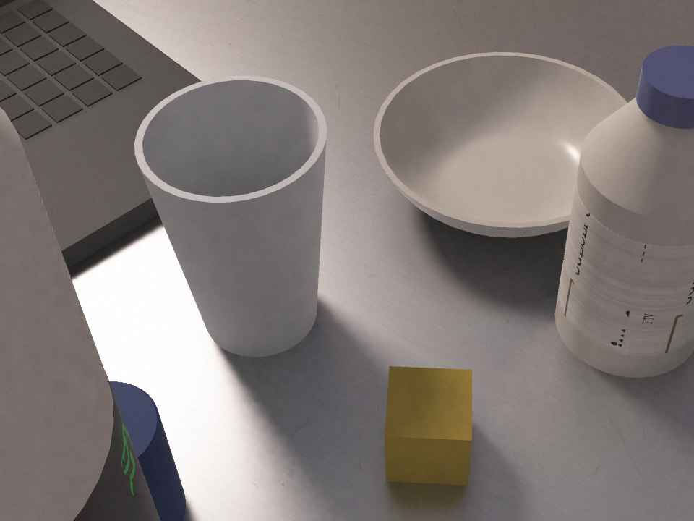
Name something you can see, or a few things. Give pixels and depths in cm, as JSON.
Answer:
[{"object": "bowl", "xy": [492, 140], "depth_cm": 53.3}]

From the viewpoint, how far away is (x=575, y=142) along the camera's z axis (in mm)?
521

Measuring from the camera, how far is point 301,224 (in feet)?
1.29

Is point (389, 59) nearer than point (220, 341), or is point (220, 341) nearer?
point (220, 341)

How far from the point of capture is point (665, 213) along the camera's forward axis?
364mm

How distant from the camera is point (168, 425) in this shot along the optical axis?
0.43m

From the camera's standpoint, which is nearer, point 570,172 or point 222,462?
point 222,462

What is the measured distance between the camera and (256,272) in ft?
1.31

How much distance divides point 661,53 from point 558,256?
0.14m

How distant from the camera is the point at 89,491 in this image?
0.757 ft

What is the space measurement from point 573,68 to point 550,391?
181mm

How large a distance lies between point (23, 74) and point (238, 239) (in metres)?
0.26

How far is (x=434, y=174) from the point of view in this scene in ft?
1.70

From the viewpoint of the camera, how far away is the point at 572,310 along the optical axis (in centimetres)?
42.9

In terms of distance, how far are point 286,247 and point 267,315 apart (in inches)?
1.60

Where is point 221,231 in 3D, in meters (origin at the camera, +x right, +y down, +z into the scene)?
(-0.046, -0.011, 0.379)

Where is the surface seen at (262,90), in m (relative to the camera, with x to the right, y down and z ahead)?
(-0.034, -0.068, 0.414)

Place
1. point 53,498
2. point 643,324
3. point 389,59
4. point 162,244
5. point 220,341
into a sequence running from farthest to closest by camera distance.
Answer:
point 389,59
point 162,244
point 220,341
point 643,324
point 53,498
